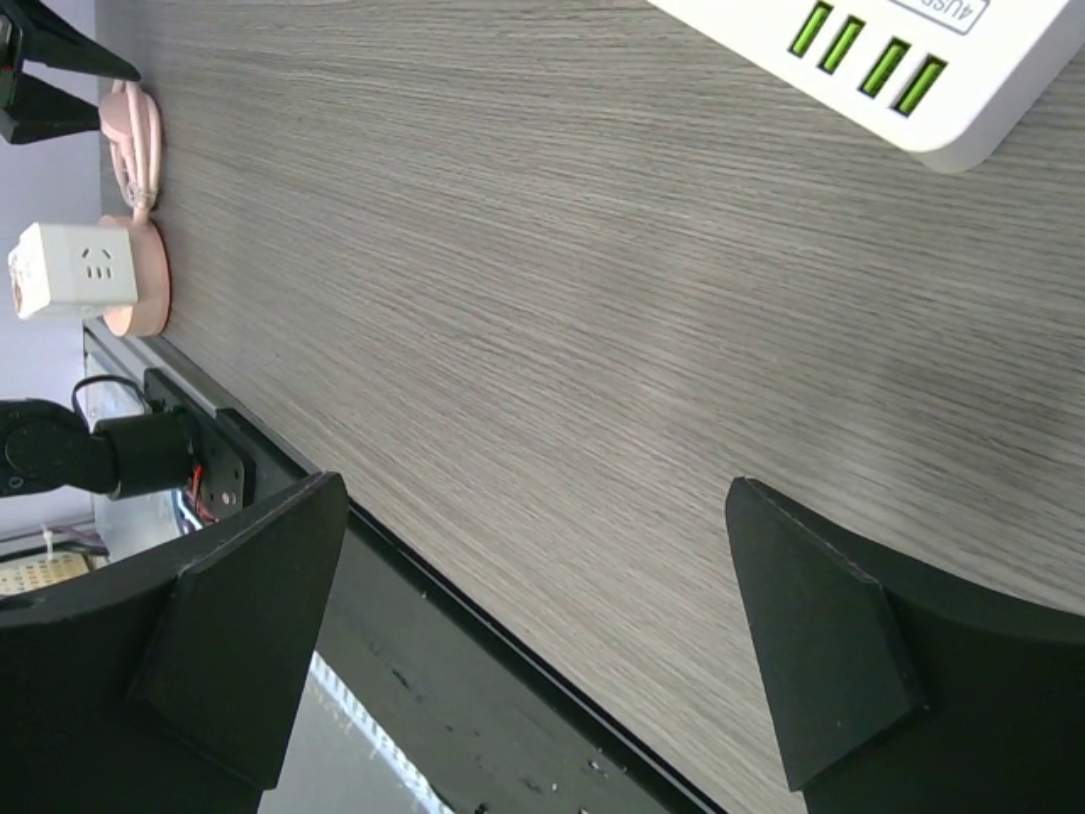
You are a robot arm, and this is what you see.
**What's your best estimate of how long the white plug cube at (73,272) is, in cm? Tell me briefly.**
around 10.1 centimeters

**The white plug cube at (73,272) width, in cm? Tell me briefly.**
About 7.1 centimeters, judging by the image.

**What's the range from the camera to the white plug cube at (73,272), in cm? Tell me briefly.**
49.1 centimeters.

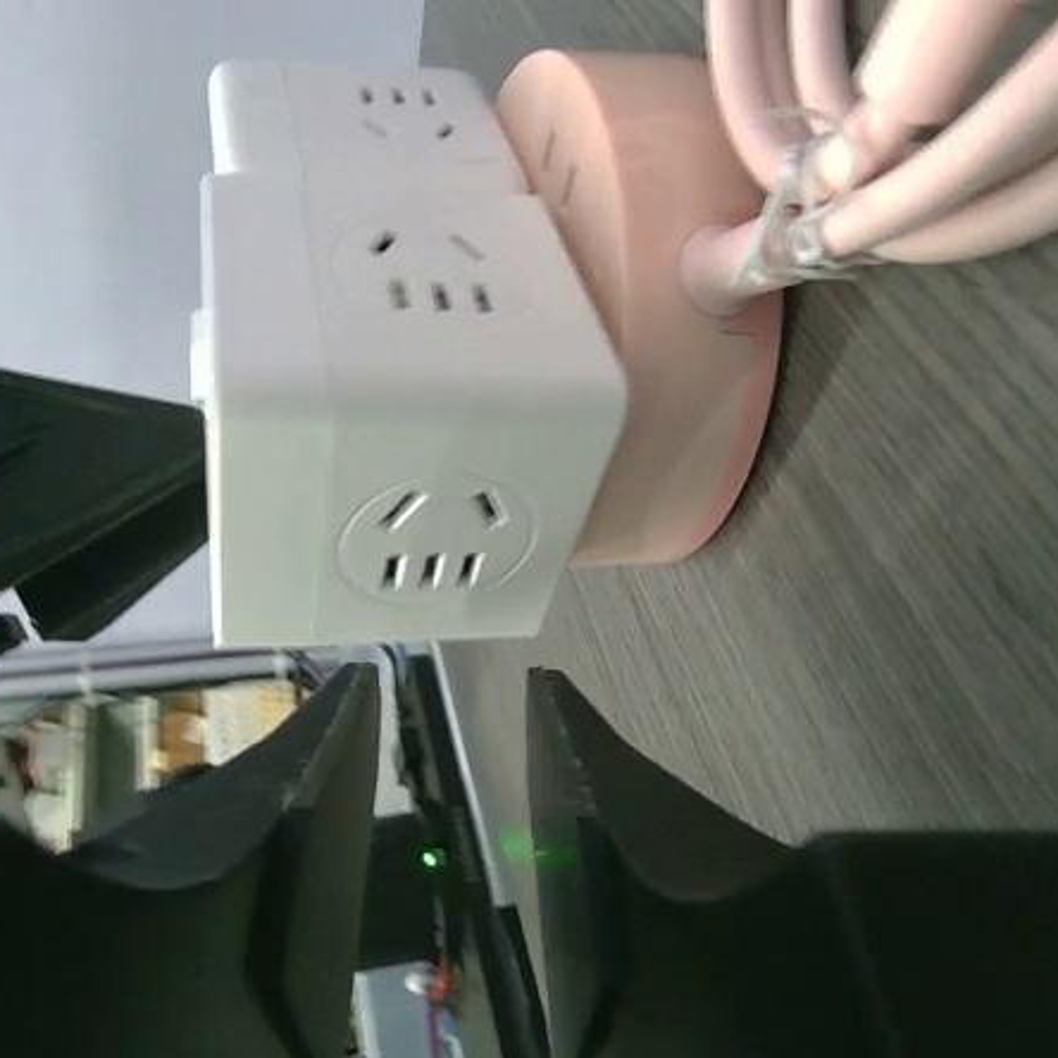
**What's the range from the camera to the white plug cube at (418,394), in cm? Tell me briefly.**
12.9 centimeters.

